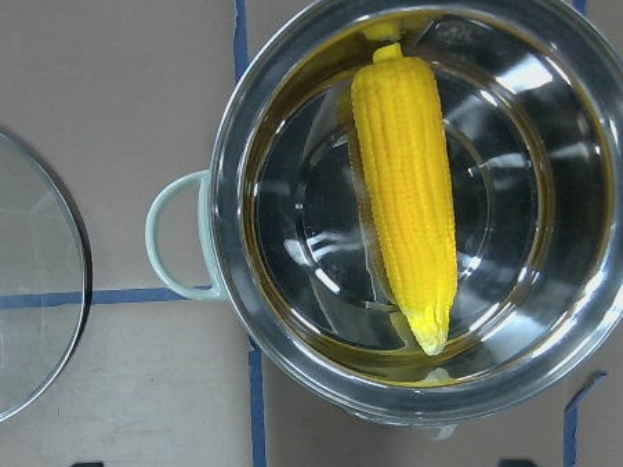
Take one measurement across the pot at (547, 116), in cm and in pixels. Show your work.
Physical span ≈ 23.7 cm
Edges: (250, 65), (616, 322)
Span in pixels = √((616 - 250)² + (322 - 65)²) = 447 px
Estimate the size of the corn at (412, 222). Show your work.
Physical span ≈ 18.5 cm
Edges: (387, 46), (431, 353)
Span in pixels = √((431 - 387)² + (353 - 46)²) = 310 px
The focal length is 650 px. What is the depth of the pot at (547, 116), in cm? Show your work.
Distance = focal length × physical span / span in pixels = 650 × 23.7 / 447 = 34.5 cm
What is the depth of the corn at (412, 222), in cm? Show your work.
Distance = focal length × physical span / span in pixels = 650 × 18.5 / 310 = 38.8 cm
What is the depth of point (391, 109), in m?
0.371
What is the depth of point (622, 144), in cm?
33.8
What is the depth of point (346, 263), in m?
0.448
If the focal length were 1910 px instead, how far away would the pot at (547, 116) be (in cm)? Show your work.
Distance = focal length × physical span / span in pixels = 1910 × 23.7 / 447 = 101.3 cm
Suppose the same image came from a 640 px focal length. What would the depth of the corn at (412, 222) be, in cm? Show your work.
Distance = focal length × physical span / span in pixels = 640 × 18.5 / 310 = 38.2 cm
